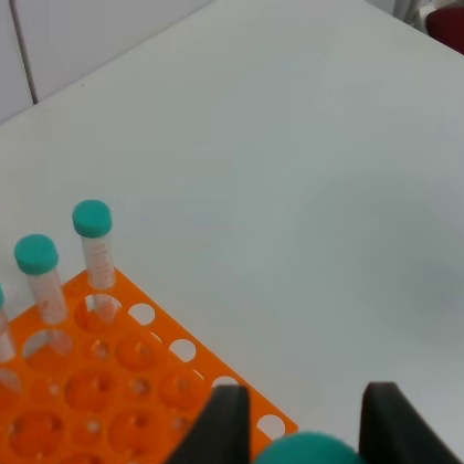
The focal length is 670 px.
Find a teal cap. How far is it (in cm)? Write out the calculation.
Pixel: (34, 251)
Edges: (31, 234), (40, 273)
Apparent size = √((40 − 31)² + (273 − 234)²) = 40 px
Physical size ≈ 2.1 cm
Depth = focal length × physical size ÷ apparent size = 670 × 2.1 ÷ 40 = 35.2 cm
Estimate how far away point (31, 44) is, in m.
0.495
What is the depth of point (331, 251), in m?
0.502
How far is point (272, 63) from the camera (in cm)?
61.9
